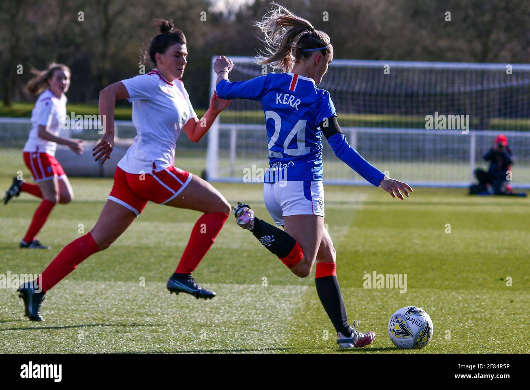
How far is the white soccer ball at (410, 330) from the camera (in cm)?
888.7
